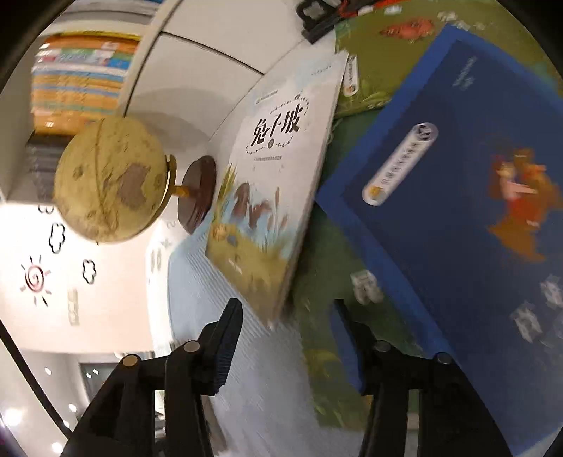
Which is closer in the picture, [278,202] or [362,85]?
[362,85]

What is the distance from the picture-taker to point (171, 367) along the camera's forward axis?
0.06 m

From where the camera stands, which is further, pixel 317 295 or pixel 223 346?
pixel 317 295

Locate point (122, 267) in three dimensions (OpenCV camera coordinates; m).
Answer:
(-1.198, 0.267, 1.305)

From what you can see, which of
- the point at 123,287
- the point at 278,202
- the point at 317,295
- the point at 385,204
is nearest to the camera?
the point at 385,204

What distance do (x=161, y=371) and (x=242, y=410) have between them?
0.19 m

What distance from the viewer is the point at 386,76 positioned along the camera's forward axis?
0.10m

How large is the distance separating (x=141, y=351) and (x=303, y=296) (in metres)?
1.72

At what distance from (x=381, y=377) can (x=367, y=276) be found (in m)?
0.06

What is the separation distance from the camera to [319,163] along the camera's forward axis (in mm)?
140

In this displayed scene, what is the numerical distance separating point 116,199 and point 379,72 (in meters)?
0.29

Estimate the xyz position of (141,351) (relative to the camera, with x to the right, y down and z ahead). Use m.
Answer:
(-1.052, 0.884, 1.183)

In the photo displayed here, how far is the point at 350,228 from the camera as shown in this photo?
0.374ft

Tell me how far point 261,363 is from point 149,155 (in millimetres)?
290

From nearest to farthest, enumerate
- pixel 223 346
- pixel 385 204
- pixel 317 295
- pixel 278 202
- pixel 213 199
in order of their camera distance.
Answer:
pixel 223 346 → pixel 385 204 → pixel 317 295 → pixel 278 202 → pixel 213 199

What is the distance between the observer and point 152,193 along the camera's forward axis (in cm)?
26.8

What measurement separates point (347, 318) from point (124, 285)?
1.72 meters

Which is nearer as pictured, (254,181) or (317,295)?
(317,295)

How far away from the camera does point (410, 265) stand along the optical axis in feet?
0.28

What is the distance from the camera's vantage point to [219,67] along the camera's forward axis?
24.2 centimetres

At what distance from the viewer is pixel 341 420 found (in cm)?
10.0

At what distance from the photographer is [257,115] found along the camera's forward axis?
0.23 meters

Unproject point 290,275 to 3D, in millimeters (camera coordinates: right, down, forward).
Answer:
(6, 32, 148)
